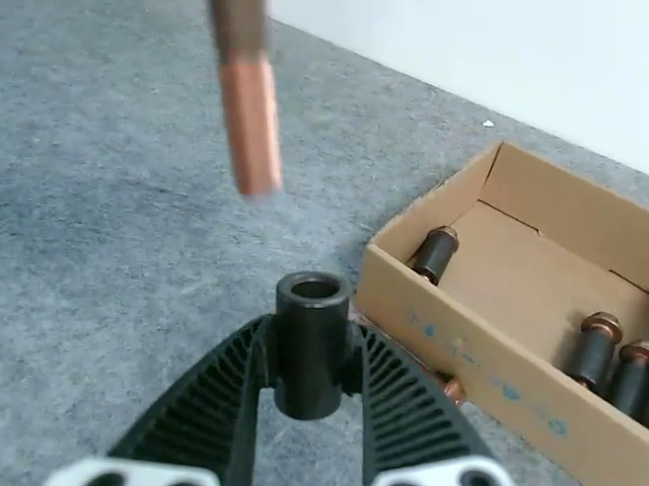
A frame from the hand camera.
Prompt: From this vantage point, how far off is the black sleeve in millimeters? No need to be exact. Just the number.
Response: 108

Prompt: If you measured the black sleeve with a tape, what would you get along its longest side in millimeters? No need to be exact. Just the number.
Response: 38

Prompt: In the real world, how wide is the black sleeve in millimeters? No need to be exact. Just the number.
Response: 19

